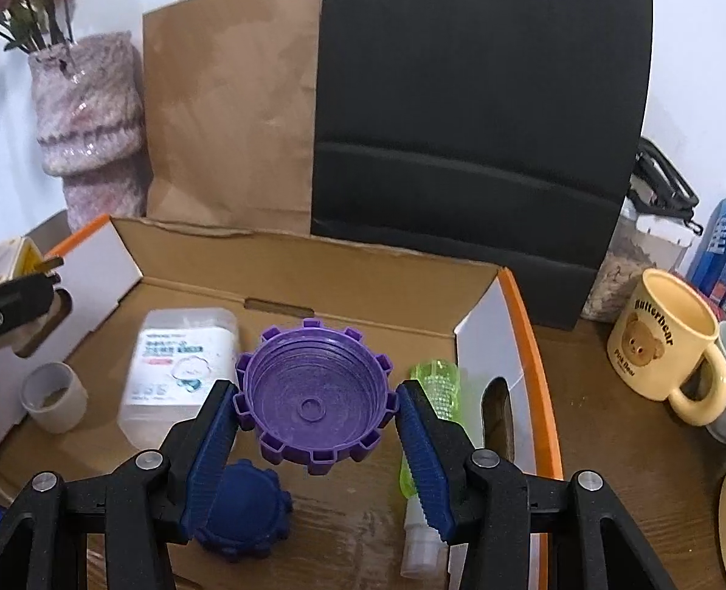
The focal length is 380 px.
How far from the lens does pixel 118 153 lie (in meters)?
0.303

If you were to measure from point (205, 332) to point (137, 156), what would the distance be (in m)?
0.285

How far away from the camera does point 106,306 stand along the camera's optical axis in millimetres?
252

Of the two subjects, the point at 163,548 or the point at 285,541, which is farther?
the point at 285,541

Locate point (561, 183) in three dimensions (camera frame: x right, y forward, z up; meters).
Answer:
(0.152, 0.245, 0.081)

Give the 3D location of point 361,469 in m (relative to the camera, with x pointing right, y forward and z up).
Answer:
(0.001, 0.190, -0.096)

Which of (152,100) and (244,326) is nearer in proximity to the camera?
(244,326)

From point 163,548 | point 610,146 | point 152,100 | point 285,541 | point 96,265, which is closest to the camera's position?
point 163,548

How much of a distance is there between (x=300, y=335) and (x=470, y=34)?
0.224 metres

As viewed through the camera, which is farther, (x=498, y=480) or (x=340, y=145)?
(x=340, y=145)

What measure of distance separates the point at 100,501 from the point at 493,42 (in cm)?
29.7

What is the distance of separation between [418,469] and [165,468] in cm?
6.2

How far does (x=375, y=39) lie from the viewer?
212 millimetres

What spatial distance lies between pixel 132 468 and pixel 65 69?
0.371 meters

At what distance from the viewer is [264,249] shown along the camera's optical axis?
0.859 ft

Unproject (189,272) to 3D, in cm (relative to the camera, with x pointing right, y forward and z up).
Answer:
(-14.3, 28.5, 1.9)

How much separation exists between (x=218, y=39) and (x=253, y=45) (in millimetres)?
38

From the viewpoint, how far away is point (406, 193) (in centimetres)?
27.1

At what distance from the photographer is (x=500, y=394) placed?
0.622ft

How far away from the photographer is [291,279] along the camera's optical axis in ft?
0.899

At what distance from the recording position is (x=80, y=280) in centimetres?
22.8

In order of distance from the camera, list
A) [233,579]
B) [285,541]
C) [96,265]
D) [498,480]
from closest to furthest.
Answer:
1. [498,480]
2. [233,579]
3. [285,541]
4. [96,265]

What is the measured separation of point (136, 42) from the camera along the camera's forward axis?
296mm
